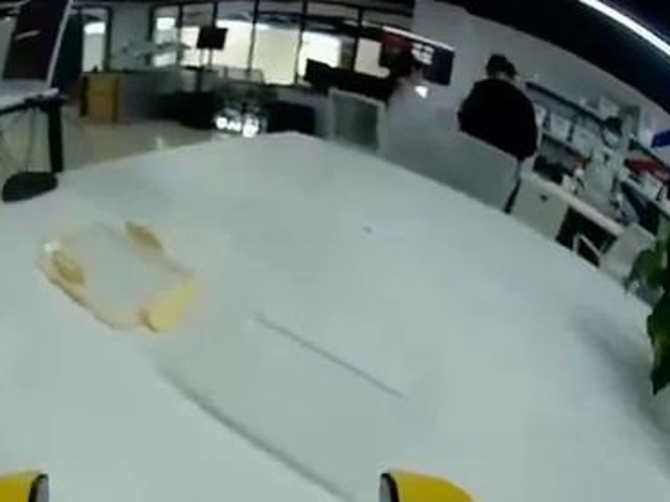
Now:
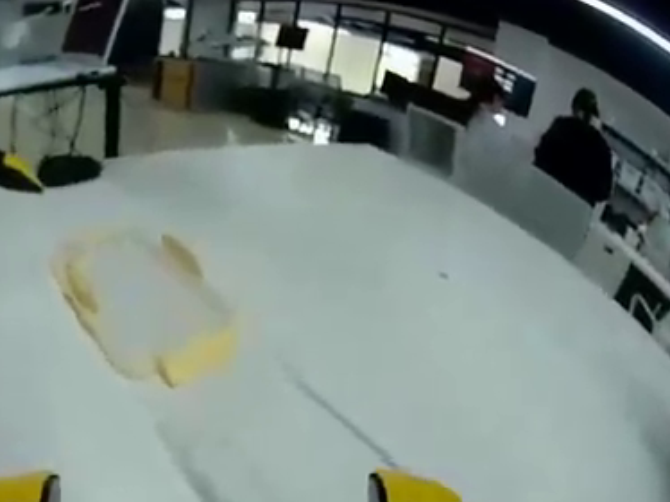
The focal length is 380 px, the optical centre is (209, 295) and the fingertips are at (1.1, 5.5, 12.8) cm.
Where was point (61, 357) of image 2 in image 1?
[60, 323]
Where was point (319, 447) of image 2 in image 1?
[290, 363]
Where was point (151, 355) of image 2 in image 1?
[134, 312]
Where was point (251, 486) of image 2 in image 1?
[239, 395]
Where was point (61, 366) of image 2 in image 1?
[61, 330]
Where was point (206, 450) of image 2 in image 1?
[196, 374]
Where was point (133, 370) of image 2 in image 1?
[121, 323]
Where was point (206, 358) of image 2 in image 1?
[179, 308]
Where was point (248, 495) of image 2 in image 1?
[238, 402]
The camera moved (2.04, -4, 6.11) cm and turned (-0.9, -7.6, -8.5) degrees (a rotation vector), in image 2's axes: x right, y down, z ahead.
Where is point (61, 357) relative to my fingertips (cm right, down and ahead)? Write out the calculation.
In image 1: (60, 323)
Lens distortion: small
With the camera's turn undone = (60, 323) rotated by (0.9, 7.6, 8.5) degrees = (114, 298)
Shift in y = 298 - 357 = -59 px
Pixels from centre = 298 - 295 = 3 px
Depth = (focal length × move down - pixels from centre × move ahead) / shift = (380 × (-4) - 3 × 6.11) / (-59) = (-1520 - 18.33) / (-59) = -1538.33 / (-59) = 26.1 cm
Right of the camera ≈ -10.8 cm
Down from the camera ≈ 4.5 cm
Offset = (right, down, depth) - fingertips = (-10.8, 4.5, 26.1) - (1.1, 5.5, 12.8) = (-11.9, -1.0, 13.3) cm
Would closing now pinch that exact spot? no
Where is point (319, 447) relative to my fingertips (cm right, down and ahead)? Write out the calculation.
In image 1: (290, 363)
Lens distortion: too large to triangulate
Estimated depth ≈ 22.4 cm
Right of the camera ≈ 7.1 cm
Down from the camera ≈ 9.8 cm
Offset = (right, down, depth) - fingertips = (7.1, 9.8, 22.4) - (1.1, 5.5, 12.8) = (6.0, 4.3, 9.6) cm
Would closing now pinch that exact spot? no
